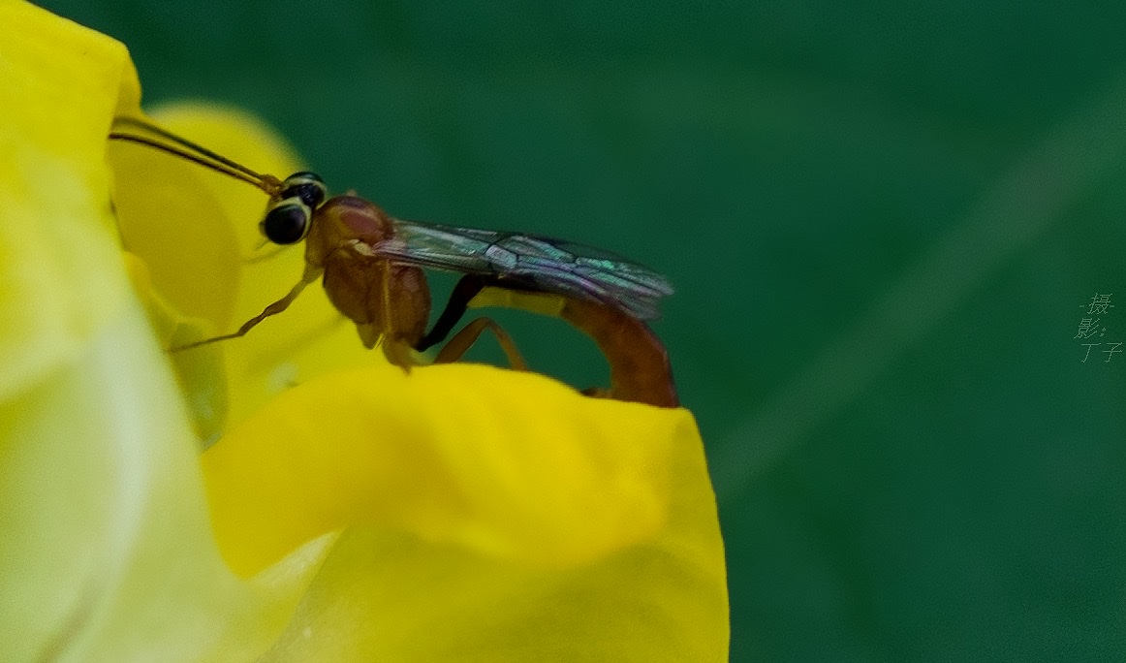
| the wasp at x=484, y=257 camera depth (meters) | 0.051 |
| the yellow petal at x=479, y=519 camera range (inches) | 1.5 |
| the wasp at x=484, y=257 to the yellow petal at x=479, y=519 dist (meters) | 0.015 |
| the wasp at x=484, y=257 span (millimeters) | 15 |
